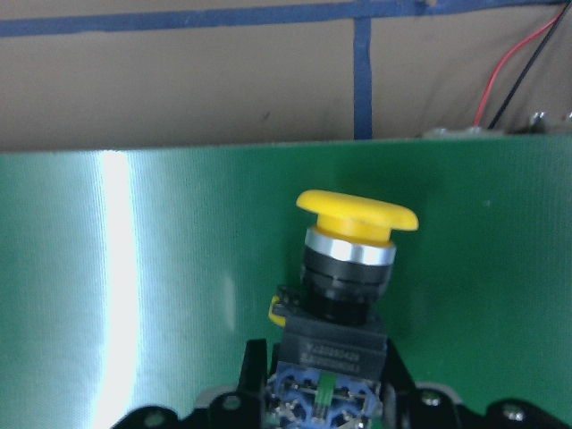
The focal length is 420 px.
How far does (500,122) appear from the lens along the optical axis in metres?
0.24

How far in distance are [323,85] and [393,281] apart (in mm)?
126

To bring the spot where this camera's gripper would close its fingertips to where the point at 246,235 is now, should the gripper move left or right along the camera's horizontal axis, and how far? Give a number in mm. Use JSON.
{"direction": "left", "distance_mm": 29}

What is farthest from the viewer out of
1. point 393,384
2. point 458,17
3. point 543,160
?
point 458,17

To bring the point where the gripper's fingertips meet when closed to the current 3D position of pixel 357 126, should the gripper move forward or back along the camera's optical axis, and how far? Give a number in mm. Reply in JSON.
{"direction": "forward", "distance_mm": 80}

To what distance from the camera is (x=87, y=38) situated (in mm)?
246

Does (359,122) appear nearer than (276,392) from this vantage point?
No

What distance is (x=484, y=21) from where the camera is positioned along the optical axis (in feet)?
0.77

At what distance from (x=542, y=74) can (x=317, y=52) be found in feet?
0.42

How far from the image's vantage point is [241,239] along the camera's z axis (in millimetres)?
173

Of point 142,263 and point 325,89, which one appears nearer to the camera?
point 142,263

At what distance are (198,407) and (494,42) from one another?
0.24 meters

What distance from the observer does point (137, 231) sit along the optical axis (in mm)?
175

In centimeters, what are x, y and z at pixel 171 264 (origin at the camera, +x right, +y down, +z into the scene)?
(-4.9, 2.1, 17.5)

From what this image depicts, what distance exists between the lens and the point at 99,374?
178 millimetres

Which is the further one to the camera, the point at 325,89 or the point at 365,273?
the point at 325,89

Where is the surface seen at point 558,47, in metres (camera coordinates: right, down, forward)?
(0.153, -0.094, 0.233)

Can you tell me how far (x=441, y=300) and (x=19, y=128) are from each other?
254mm

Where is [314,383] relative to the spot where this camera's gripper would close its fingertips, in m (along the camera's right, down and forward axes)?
(-0.004, -0.005, -0.031)

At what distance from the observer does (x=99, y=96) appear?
247mm

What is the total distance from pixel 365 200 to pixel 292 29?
0.491 ft

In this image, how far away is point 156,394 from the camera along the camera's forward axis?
17.7 centimetres

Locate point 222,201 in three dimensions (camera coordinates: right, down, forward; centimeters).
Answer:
(-2.7, -0.5, 17.3)

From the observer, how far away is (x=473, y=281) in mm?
169

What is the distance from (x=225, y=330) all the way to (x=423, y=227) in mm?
92

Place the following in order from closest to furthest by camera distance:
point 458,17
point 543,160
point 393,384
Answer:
point 393,384
point 543,160
point 458,17

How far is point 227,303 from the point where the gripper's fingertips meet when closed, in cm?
4.5
